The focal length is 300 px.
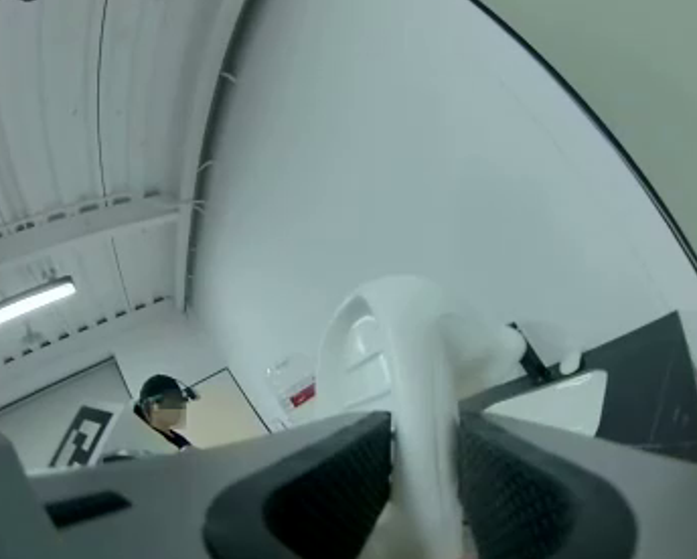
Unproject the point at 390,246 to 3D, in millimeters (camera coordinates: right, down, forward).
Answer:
(138, -113, 1027)

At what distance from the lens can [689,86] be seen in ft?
1.13

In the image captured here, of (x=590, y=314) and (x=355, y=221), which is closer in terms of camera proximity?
(x=590, y=314)

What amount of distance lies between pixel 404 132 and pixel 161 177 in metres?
1.98

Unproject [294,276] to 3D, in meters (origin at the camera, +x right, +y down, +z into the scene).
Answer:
(-0.271, -0.014, 1.574)

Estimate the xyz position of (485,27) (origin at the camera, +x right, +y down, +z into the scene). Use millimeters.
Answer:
(306, -629, 560)

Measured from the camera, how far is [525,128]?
22.95 inches

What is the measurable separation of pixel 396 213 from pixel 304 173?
20.01 inches

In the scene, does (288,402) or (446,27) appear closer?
(446,27)

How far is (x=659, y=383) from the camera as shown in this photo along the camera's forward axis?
13.37 inches

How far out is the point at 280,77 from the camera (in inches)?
47.49

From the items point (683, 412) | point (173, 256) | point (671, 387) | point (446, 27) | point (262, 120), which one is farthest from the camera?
point (173, 256)

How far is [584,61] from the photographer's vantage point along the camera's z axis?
515mm

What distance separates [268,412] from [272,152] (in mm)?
2360

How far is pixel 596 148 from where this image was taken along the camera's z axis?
0.48m

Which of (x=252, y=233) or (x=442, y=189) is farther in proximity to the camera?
(x=252, y=233)

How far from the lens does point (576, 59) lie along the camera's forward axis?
1.732 feet

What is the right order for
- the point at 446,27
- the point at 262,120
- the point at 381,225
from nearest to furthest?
1. the point at 446,27
2. the point at 381,225
3. the point at 262,120

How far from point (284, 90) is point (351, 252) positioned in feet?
2.52

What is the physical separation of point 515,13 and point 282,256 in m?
1.43

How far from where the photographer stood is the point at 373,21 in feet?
2.58

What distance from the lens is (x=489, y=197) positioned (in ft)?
2.34

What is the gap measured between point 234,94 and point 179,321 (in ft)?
9.43
